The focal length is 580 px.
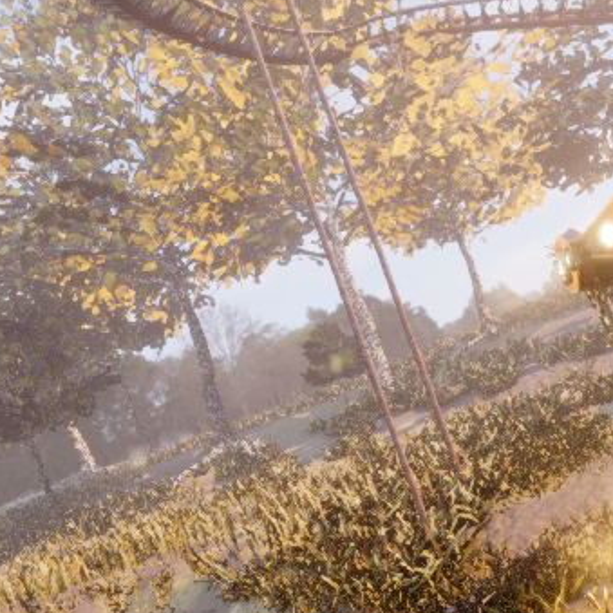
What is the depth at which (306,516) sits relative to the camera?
13734 millimetres

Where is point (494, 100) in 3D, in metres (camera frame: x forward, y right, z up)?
(42.87, 12.21, 13.10)

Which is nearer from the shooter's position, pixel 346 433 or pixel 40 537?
pixel 346 433

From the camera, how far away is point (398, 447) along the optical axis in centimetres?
1211

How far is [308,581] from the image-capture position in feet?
36.1

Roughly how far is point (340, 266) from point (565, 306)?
1598 cm

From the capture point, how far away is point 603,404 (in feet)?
64.3

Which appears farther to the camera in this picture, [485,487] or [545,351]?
[545,351]

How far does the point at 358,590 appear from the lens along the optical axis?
10742 mm

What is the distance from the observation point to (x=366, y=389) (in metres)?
44.8

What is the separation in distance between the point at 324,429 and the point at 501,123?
1003 inches

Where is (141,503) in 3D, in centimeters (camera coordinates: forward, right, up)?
(3427, -1043, -1254)

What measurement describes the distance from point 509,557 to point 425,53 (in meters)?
31.2

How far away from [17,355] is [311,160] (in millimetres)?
25047

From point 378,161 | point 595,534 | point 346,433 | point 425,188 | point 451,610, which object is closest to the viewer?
point 451,610

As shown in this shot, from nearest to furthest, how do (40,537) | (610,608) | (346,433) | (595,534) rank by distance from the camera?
(610,608), (595,534), (346,433), (40,537)

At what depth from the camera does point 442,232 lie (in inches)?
1846

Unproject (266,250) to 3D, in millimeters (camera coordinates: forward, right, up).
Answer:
(44477, -3149, 3799)

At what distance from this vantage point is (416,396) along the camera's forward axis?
111ft

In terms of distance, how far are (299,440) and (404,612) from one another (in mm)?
29521

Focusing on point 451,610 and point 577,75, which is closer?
point 451,610

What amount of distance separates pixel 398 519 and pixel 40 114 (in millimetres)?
43604

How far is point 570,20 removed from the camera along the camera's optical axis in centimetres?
3195
